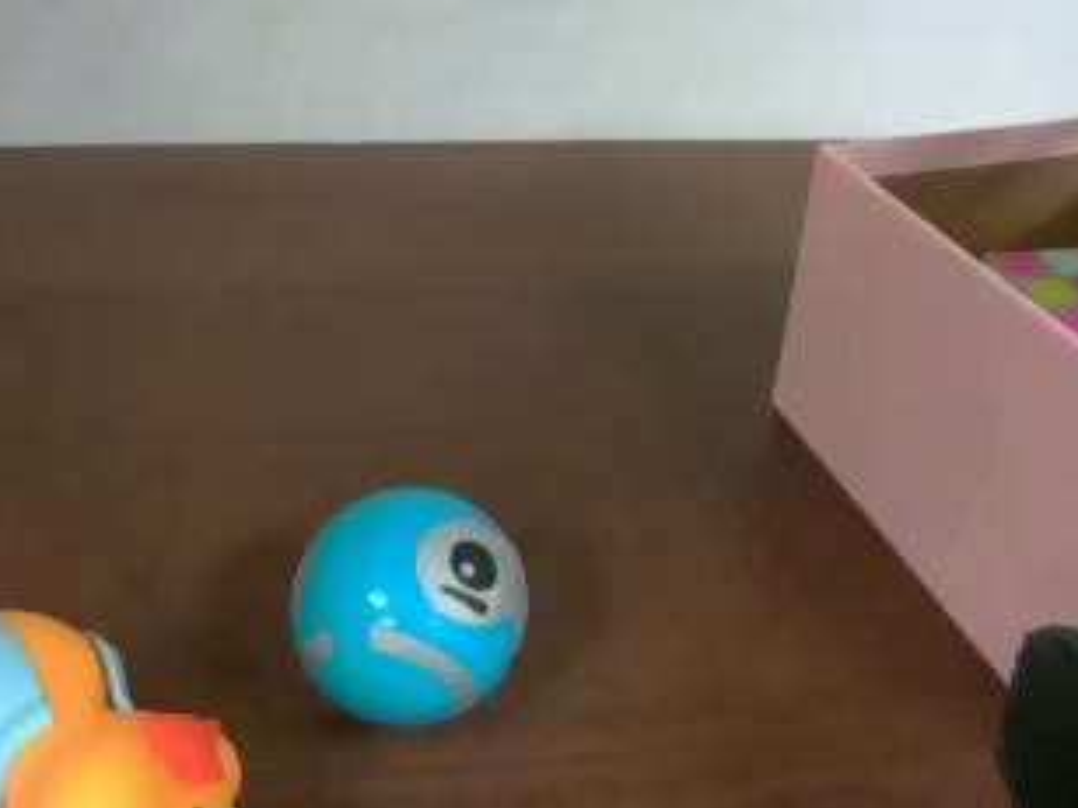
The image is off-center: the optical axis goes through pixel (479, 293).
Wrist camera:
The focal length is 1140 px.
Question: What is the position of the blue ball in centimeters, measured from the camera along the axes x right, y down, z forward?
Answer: (-1.4, 6.5, 26.2)

